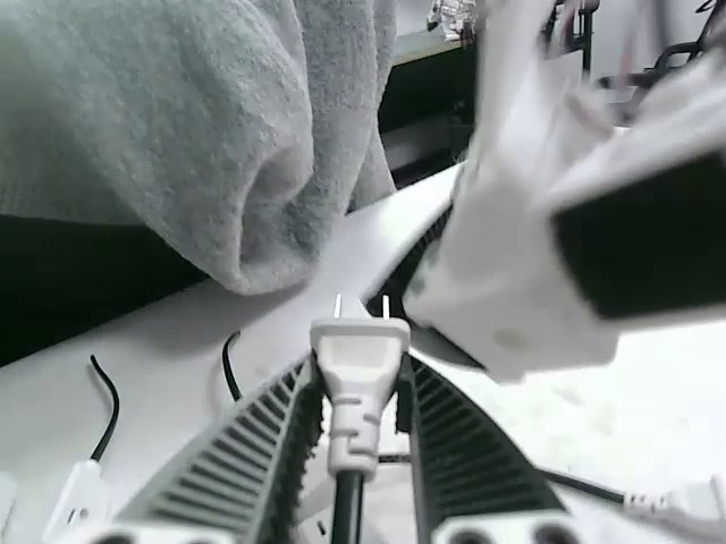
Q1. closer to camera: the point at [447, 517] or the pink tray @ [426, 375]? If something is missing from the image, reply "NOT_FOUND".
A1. NOT_FOUND

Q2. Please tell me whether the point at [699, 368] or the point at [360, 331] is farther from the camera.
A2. Looking at the point at [699, 368] and the point at [360, 331], the one further back is the point at [699, 368].

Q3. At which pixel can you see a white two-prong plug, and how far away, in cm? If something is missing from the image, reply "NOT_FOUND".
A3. [359, 373], 12cm

